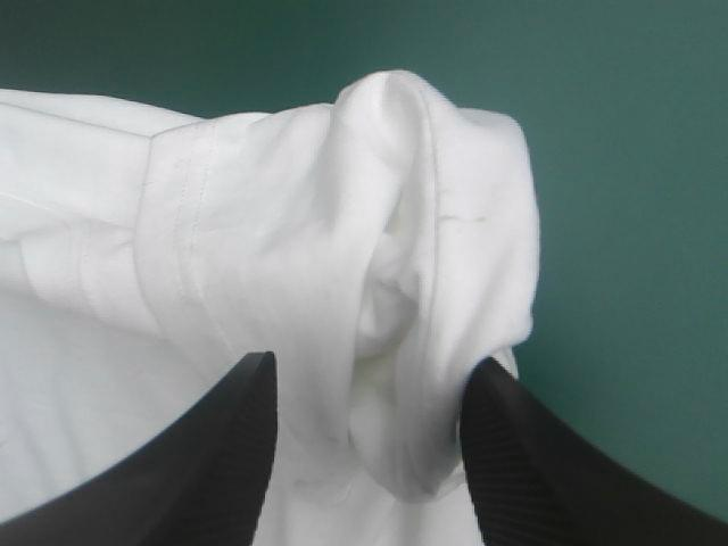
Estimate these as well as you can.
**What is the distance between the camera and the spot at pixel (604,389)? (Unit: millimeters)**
199 mm.

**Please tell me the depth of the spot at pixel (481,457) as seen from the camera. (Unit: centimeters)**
10.4 cm.

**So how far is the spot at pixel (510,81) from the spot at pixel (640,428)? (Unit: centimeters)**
13.3 cm.

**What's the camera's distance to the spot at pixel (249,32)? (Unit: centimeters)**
23.8 cm.

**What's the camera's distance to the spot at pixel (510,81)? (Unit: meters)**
0.215 m.

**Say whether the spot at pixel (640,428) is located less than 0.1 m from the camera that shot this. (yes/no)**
No.

